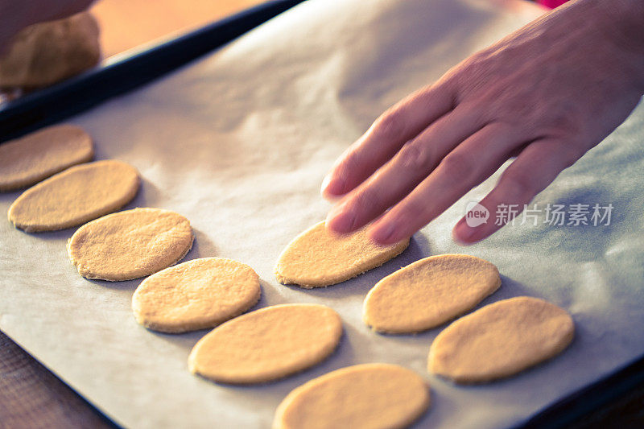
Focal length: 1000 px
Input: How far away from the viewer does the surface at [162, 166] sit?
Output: Estimated at 62.5 centimeters.
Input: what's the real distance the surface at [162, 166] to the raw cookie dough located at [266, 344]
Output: About 20.3 centimeters.
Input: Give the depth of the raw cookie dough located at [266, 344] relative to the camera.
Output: It's about 45.9 centimeters away.
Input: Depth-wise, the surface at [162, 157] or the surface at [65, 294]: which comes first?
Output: Looks like the surface at [65, 294].
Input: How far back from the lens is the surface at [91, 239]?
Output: About 54.7 centimeters from the camera.
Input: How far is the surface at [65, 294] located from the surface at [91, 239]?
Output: It comes to 4.8 centimeters.
